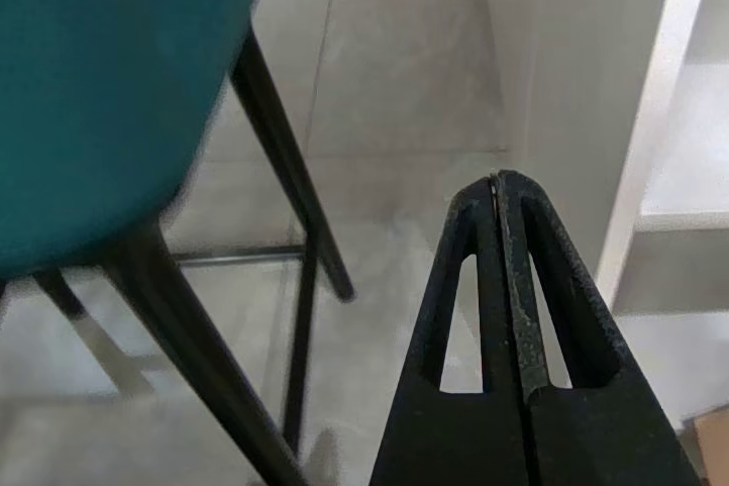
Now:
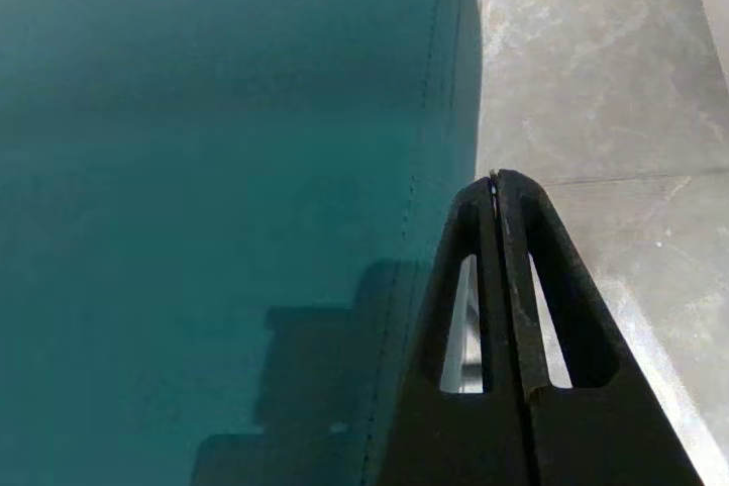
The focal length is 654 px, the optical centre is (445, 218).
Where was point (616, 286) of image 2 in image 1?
[409, 227]
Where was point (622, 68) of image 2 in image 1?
[434, 76]
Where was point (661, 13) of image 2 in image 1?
[469, 39]
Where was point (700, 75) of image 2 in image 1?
[492, 84]
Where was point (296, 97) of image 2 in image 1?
out of view
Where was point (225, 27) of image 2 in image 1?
out of view
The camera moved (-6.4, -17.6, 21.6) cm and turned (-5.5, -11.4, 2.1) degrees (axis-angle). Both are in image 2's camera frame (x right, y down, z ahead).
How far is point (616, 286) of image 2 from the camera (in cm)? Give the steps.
Match in image 1: (409, 227)
Lens distortion: small
With the camera's turn undone = (409, 227) rotated by (5.5, 11.4, -2.1) degrees = (539, 163)
Parallax in y = 163 - 286 = -123 px
Pixels from centre = 163 - 218 = -55 px
Depth = (focal length * move down - pixels from centre * move ahead) / parallax = (654 * (-17.6) - (-55) * 21.6) / (-123) = (-11510.4 - (-1188)) / (-123) = -10322.4 / (-123) = 83.9 cm
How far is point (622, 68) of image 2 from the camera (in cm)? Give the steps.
Match in image 1: (434, 76)
Lens distortion: small
With the camera's turn undone = (434, 76) rotated by (5.5, 11.4, -2.1) degrees = (560, 4)
Parallax in y = 4 - 68 = -64 px
Pixels from centre = 4 - 218 = -214 px
Depth = (focal length * move down - pixels from centre * move ahead) / parallax = (654 * (-17.6) - (-214) * 21.6) / (-64) = (-11510.4 - (-4622.4)) / (-64) = -6888 / (-64) = 107.6 cm
